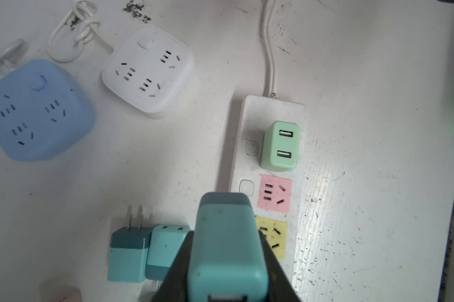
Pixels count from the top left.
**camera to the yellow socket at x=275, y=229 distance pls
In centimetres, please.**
19.6 cm

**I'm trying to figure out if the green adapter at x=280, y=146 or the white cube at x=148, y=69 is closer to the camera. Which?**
the green adapter

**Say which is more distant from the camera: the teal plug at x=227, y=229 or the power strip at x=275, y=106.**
the power strip

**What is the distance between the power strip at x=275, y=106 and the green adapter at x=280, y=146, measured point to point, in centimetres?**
6.7 cm

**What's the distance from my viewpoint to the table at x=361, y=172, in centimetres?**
23.5 cm

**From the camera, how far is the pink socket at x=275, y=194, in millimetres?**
203 mm

